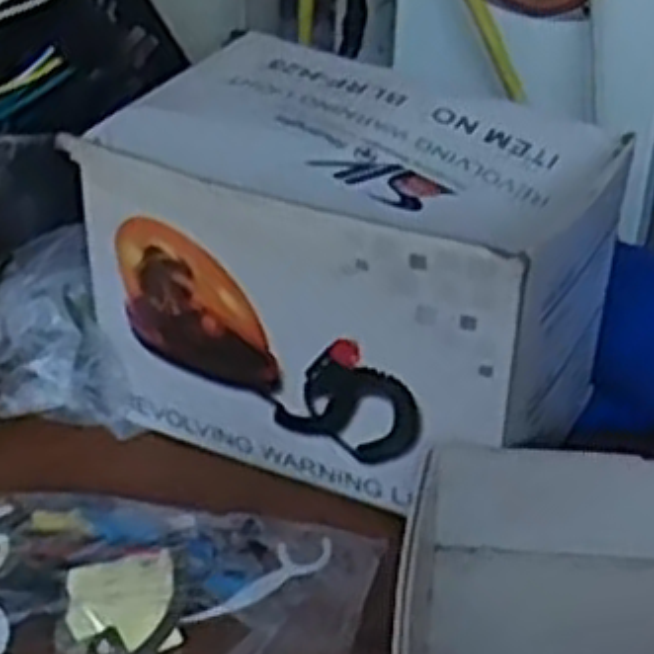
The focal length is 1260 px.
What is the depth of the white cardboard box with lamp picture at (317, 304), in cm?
57.2
